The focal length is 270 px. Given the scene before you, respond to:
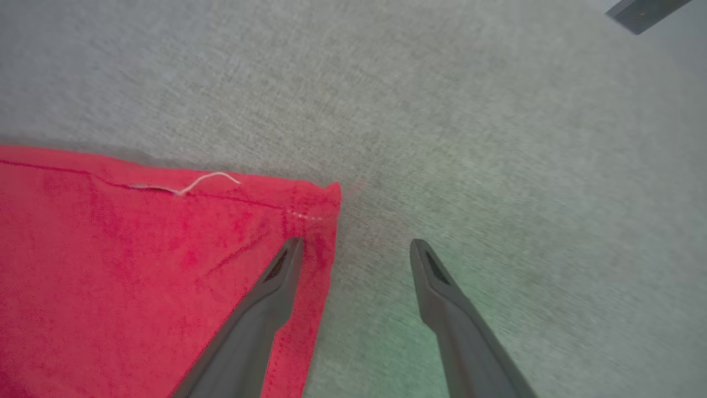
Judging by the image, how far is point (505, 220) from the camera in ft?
0.422

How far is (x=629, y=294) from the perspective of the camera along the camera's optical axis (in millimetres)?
136

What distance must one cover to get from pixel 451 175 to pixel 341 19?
0.090m

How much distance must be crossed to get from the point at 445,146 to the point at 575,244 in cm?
8.2

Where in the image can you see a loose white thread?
(219, 174)

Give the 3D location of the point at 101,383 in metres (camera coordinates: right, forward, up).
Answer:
(-0.101, 0.105, -0.075)

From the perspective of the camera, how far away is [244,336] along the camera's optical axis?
0.215ft

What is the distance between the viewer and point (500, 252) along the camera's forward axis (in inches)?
5.03

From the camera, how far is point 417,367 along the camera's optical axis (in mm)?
122

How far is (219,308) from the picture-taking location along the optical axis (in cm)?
11.2

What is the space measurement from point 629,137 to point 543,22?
0.258ft

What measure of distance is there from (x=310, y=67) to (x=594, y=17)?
0.547ft

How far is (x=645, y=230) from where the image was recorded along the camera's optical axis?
0.139 metres

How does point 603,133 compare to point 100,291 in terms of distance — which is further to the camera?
point 603,133

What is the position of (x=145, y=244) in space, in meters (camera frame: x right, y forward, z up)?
(-0.085, 0.111, -0.019)

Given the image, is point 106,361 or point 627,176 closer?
point 106,361

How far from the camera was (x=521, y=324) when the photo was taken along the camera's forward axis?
12.8 cm
